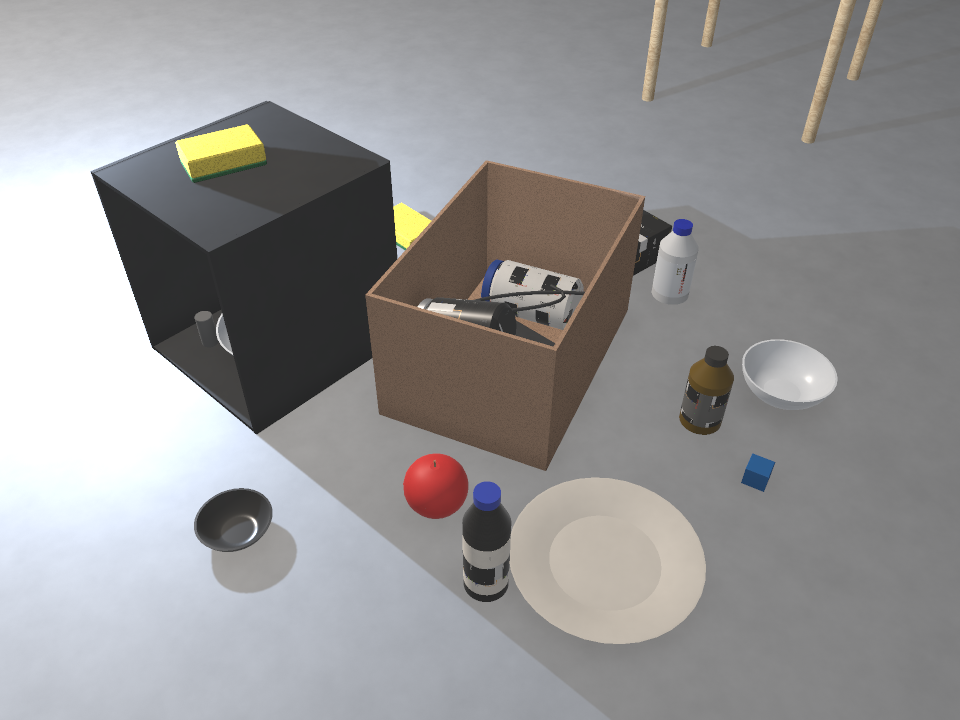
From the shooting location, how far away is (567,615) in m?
0.97

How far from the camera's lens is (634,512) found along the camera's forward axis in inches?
42.58

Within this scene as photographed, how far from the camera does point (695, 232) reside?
61.91 inches

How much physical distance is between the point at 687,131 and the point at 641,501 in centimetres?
107.3

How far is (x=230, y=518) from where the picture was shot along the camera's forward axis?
107.9 cm

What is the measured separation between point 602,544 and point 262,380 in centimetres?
50.4

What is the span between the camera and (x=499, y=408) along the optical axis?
3.618 ft

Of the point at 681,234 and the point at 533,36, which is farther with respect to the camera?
the point at 533,36

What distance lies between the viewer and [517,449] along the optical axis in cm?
114.0

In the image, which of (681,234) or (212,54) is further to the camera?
(212,54)

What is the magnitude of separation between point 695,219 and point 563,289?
0.44 meters

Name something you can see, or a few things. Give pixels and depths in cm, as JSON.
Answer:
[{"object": "jar", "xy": [532, 281], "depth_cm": 131.9}]

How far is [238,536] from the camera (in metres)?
1.06

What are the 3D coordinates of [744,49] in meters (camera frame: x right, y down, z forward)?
(0.695, -0.816, 2.205)

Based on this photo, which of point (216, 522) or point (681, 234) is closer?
point (216, 522)

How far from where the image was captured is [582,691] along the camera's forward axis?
914mm

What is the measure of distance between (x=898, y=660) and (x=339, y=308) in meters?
0.83

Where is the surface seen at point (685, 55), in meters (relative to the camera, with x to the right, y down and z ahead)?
(0.533, -0.789, 2.176)
